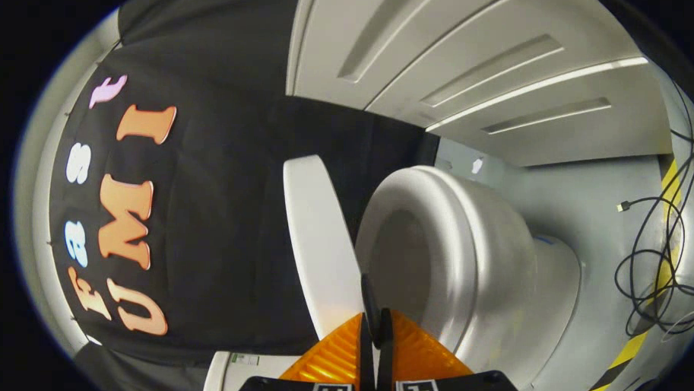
Question: Depth order question: does the grey floor near (587, 213) come after pixel (172, 185) going away from the camera?
A. Yes
B. No
Answer: B. No

Question: camera to pixel (174, 183) distance pls
A. 34.1 inches
B. 20.1 inches
C. 7.0 inches
D. 11.9 inches
Answer: A. 34.1 inches

Question: I want to know how far pixel (258, 72) is from the camera.
A. 25.8 inches
B. 36.3 inches
Answer: B. 36.3 inches

Question: Give me the range from the camera to pixel (258, 262).
A. 66.0 inches
B. 39.4 inches
Answer: B. 39.4 inches

Question: Depth estimate for pixel (426, 64), please.
A. 19.4 inches
B. 9.4 inches
C. 4.6 inches
Answer: B. 9.4 inches

